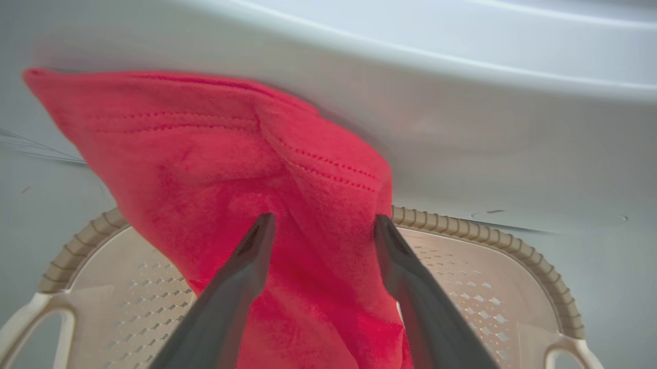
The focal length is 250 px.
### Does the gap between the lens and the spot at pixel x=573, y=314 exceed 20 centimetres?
Nope.

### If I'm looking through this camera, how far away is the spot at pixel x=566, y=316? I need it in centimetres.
As far as I can tell, the spot at pixel x=566, y=316 is 13 centimetres from the camera.

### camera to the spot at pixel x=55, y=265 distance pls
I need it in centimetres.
The spot at pixel x=55, y=265 has a depth from the camera of 11 centimetres.

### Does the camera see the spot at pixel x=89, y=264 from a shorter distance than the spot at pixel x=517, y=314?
Yep.

